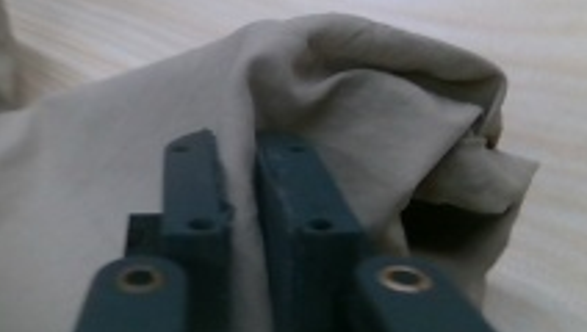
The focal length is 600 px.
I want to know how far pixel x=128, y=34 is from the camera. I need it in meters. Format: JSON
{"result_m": 0.256}
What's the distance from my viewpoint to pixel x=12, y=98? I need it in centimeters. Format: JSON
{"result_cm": 22.8}
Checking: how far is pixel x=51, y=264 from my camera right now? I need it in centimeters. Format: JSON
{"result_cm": 15.2}
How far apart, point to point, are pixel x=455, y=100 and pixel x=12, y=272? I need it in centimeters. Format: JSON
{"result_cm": 11.8}
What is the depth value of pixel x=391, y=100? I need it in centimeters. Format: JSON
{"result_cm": 12.3}
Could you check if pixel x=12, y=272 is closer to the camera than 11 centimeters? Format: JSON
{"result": false}
